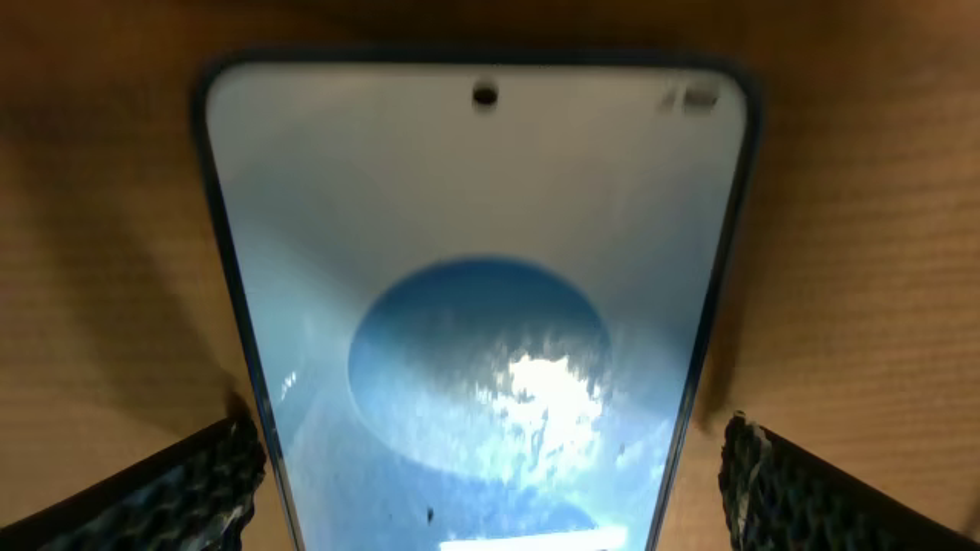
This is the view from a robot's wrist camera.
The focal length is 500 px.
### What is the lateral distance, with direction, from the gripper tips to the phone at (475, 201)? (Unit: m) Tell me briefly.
Something like 0.002 m to the left.

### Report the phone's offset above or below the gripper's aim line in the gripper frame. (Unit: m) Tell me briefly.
Jog 0.049 m up.

